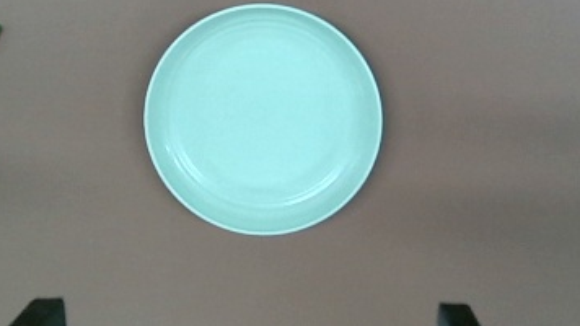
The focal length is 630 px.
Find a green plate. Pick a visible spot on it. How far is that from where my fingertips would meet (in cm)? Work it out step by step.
Where the fingertips would meet: at (257, 317), depth ≈ 16.4 cm
Green plate: at (263, 118), depth ≈ 54.6 cm
Ahead = object depth − fingertip depth = 54.6 − 16.4 = 38.2 cm
Right of the fingertips ≈ -2.0 cm
Down from the fingertips ≈ -3.3 cm
Total distance = √(ahead² + right² + down²) = √(38.2² + (-2.0)² + (-3.3)²) = 38.4 cm
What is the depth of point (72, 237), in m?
0.575
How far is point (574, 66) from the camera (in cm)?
53.9
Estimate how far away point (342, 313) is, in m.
0.585
